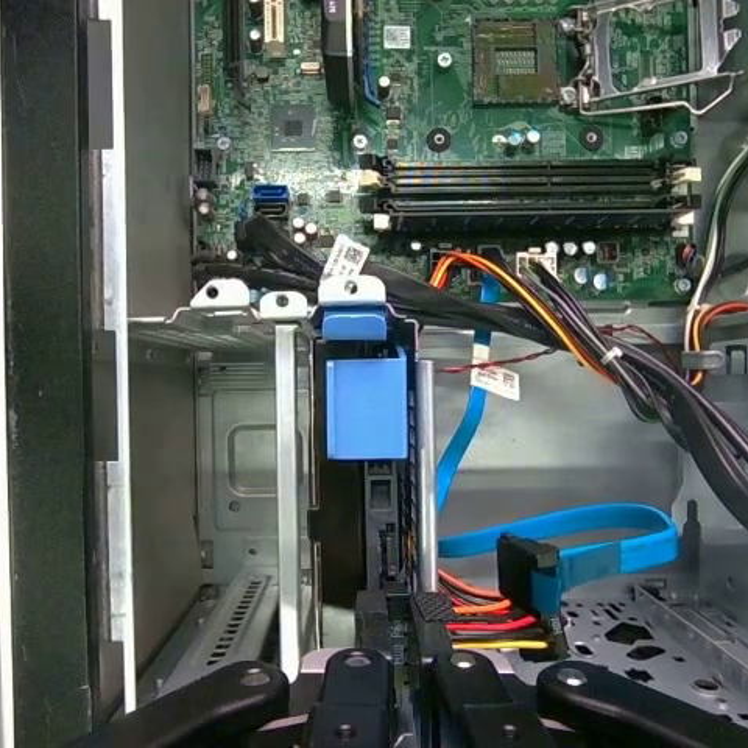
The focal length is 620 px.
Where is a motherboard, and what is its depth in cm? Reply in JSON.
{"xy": [416, 128], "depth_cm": 30.3}
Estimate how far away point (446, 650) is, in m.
0.12
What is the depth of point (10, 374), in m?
0.14
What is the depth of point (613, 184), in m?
0.29
